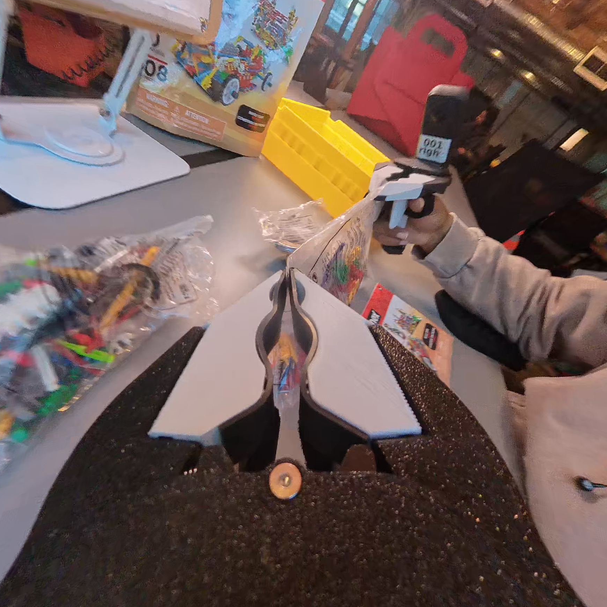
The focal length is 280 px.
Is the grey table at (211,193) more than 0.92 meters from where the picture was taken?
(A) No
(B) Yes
A
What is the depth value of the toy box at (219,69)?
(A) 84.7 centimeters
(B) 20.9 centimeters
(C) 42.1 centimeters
C
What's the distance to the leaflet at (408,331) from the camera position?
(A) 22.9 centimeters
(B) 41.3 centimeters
B
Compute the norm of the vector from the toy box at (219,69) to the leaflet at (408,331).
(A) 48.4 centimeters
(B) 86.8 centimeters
A
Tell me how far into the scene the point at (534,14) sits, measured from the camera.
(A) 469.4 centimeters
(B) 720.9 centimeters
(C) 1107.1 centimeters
A
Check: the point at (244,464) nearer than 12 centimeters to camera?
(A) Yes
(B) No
B
